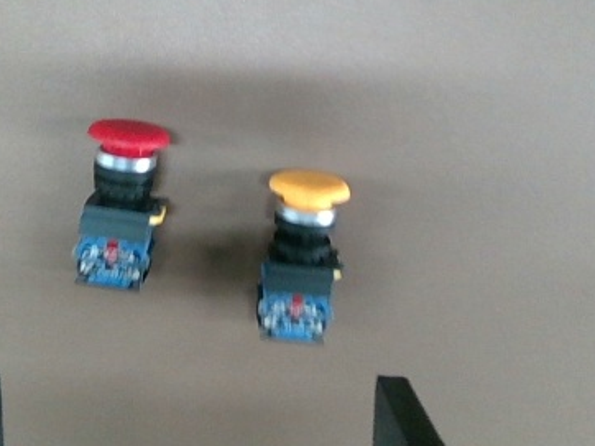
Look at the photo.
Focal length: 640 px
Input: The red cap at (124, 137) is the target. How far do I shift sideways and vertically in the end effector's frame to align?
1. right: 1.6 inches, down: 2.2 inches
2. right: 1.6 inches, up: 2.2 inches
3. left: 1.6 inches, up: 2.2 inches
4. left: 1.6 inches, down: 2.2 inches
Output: 3
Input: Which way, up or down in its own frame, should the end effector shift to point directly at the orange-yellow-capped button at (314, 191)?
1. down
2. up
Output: 2
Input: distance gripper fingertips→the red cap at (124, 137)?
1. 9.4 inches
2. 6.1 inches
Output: 2
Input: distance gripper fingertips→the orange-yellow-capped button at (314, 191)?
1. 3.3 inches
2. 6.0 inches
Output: 2
